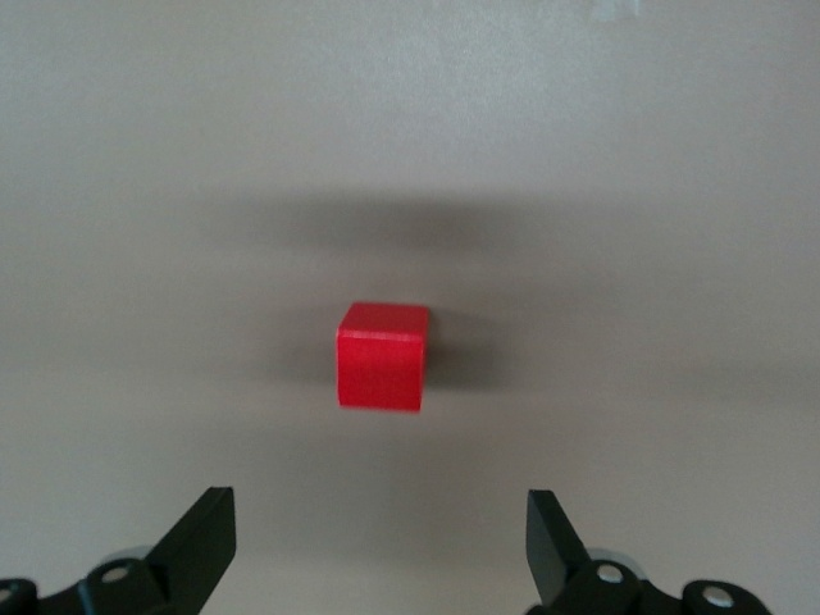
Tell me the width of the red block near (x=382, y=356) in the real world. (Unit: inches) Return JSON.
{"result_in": 1.9}
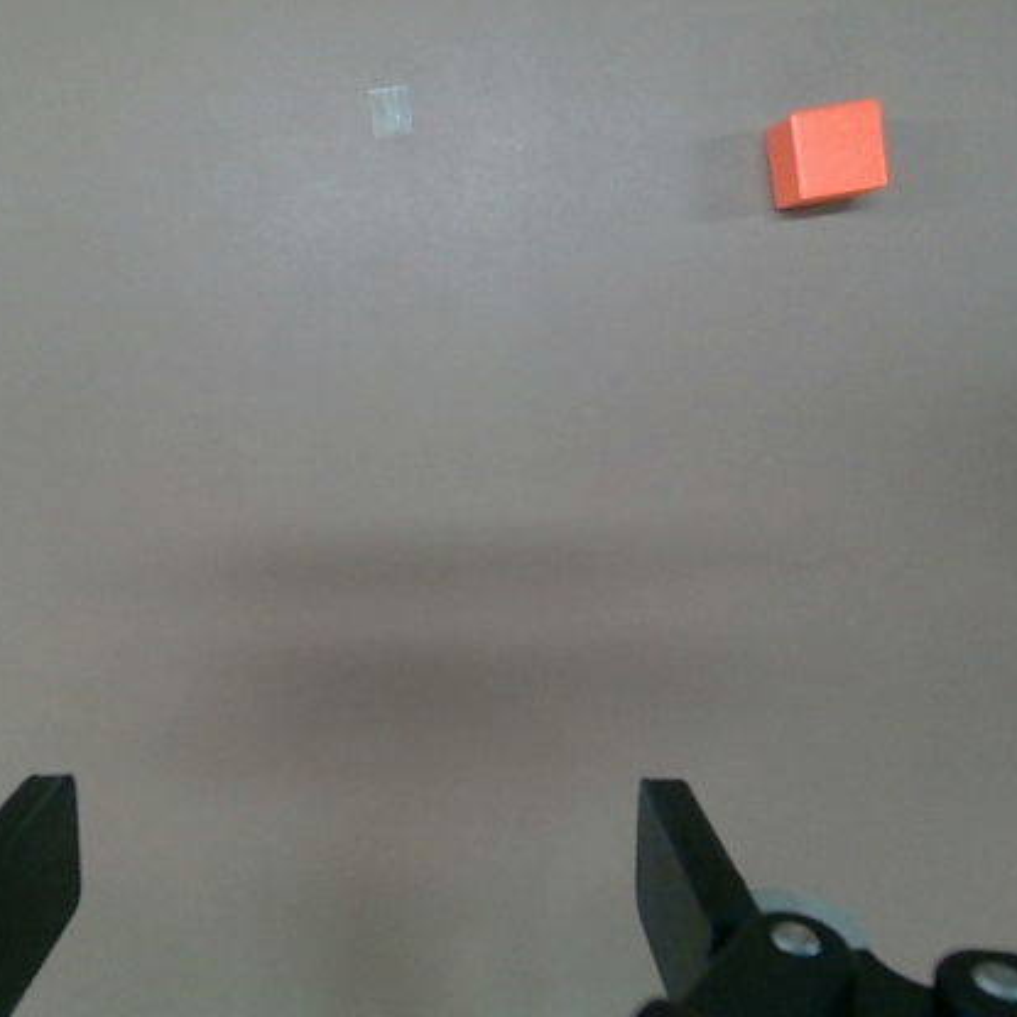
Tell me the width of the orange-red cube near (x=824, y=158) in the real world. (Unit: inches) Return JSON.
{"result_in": 2.5}
